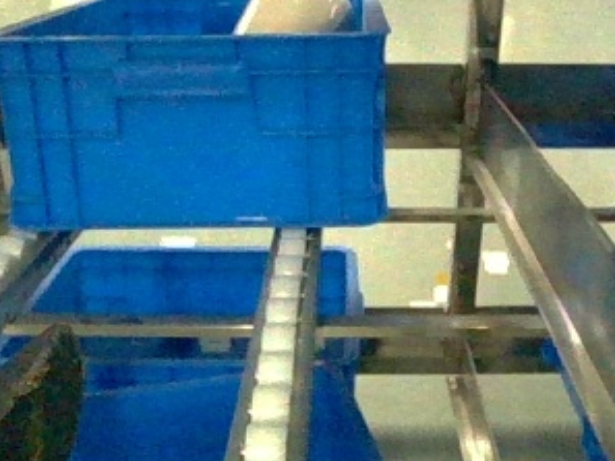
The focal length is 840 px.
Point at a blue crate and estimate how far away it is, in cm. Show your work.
Position in the image: (148, 116)
Opposite edges: (6, 111), (385, 105)
Apparent size = sqrt((385 - 6)**2 + (111 - 105)**2) = 379 px
Physical size ~ 29.9 cm
Depth = focal length * physical size / apparent size = 840 * 29.9 / 379 = 66.3 cm
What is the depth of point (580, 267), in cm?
61.6
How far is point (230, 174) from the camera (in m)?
0.68
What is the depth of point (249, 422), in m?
0.47
